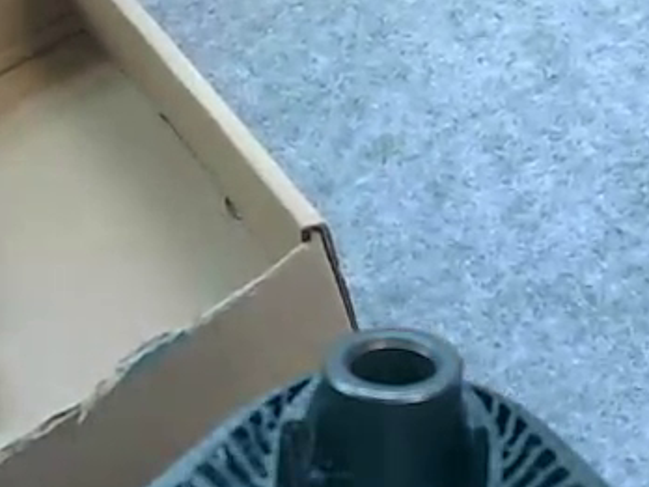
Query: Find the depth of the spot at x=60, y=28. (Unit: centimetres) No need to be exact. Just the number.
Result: 28
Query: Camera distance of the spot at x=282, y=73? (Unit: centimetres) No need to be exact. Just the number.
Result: 26
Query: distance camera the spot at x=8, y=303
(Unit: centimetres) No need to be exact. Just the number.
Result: 23
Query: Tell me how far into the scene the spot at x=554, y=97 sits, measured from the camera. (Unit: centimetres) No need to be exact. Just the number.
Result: 23
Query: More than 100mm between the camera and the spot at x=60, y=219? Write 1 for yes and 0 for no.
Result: 1
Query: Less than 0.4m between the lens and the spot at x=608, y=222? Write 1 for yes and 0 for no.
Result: 1
